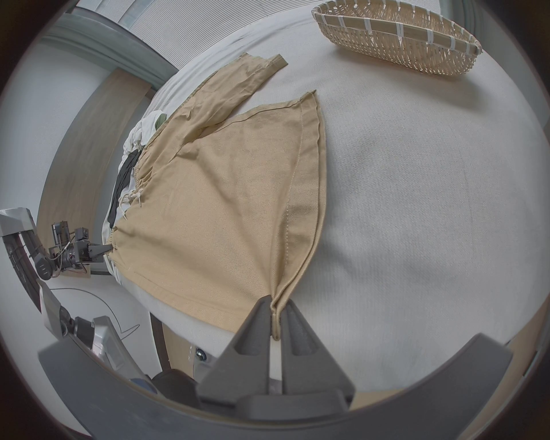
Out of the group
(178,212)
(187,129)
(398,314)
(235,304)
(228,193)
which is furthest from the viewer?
(187,129)

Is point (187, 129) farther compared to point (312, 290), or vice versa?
point (187, 129)

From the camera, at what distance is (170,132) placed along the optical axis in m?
0.269

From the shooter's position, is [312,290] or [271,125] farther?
[271,125]

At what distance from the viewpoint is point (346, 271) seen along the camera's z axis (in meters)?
0.109

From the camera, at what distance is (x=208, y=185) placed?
0.176 meters

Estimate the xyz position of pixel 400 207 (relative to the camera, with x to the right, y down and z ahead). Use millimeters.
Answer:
(101, -10, 96)

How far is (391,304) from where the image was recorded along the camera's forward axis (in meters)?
0.088

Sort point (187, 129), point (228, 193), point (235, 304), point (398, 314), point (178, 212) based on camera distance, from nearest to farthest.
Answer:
1. point (398, 314)
2. point (235, 304)
3. point (228, 193)
4. point (178, 212)
5. point (187, 129)

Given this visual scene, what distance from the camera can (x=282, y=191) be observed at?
0.130m

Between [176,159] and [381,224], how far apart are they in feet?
1.025

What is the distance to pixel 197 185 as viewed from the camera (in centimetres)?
18.6

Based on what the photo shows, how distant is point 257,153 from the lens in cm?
15.4

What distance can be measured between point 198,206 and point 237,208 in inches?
2.54

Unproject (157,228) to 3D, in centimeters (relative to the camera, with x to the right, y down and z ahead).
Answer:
(-18.7, 1.3, 20.0)

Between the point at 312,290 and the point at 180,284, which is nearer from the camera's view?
the point at 312,290

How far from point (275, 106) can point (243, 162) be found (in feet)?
0.296

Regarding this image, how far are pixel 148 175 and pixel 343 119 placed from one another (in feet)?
1.258

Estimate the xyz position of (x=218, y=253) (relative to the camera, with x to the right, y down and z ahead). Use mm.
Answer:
(-58, 35, 148)

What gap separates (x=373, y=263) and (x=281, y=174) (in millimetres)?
110

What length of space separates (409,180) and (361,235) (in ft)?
0.207

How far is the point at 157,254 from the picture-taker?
198mm

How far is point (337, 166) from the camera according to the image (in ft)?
0.405
